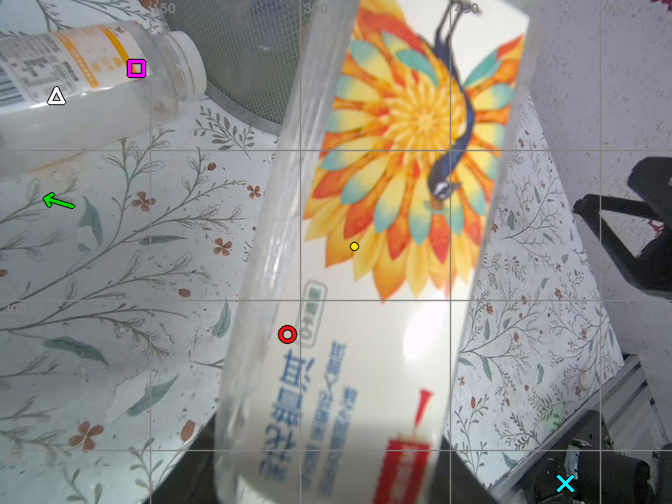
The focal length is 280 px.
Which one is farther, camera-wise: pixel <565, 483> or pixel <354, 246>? Pixel <565, 483>.
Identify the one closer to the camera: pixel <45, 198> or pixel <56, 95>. Pixel <56, 95>.
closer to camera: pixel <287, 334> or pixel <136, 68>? Pixel <287, 334>.
